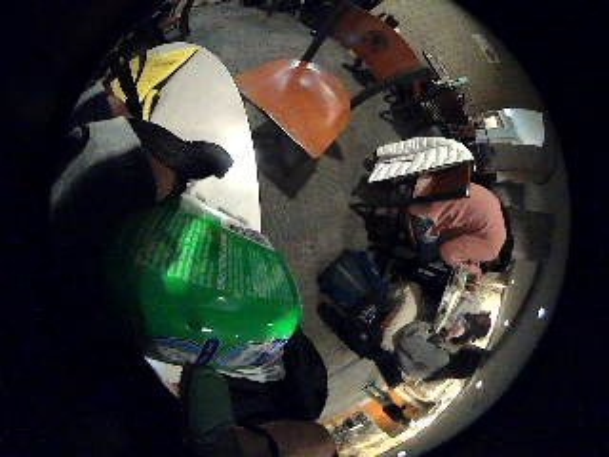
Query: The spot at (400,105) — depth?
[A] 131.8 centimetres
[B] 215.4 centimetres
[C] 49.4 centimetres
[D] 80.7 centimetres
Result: A
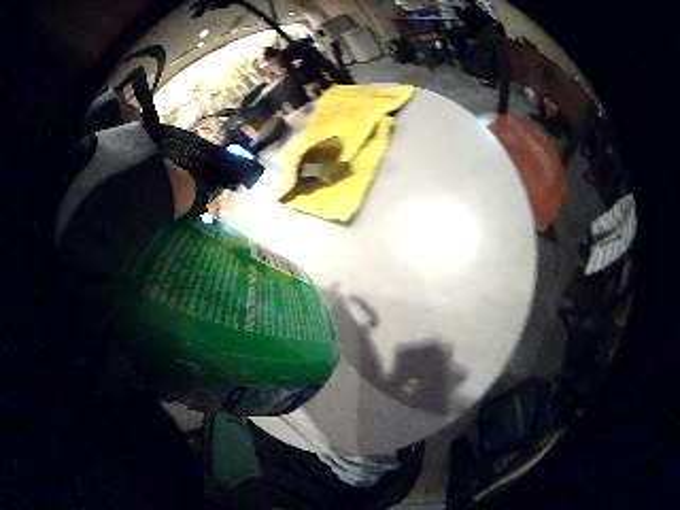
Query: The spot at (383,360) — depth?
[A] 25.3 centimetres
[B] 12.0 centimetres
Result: B
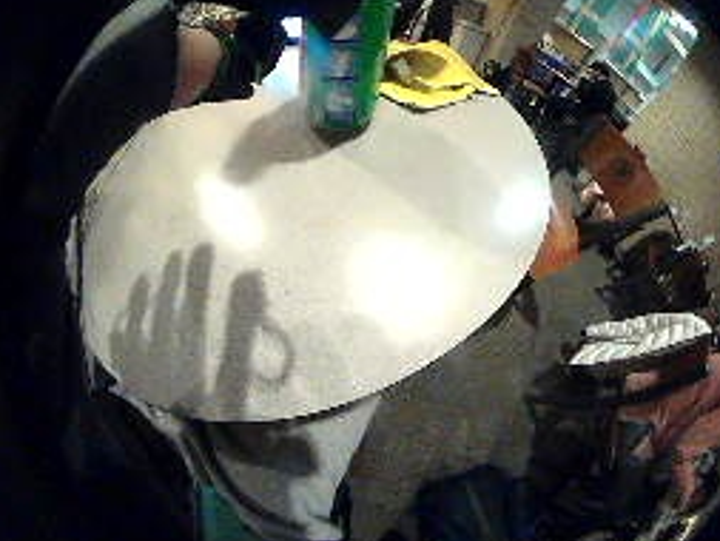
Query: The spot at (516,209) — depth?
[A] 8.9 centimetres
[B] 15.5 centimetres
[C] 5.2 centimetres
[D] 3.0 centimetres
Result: B
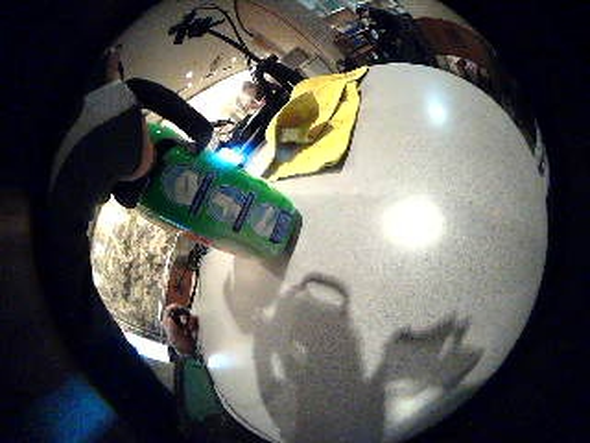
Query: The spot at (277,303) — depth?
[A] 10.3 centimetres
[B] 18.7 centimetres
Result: A
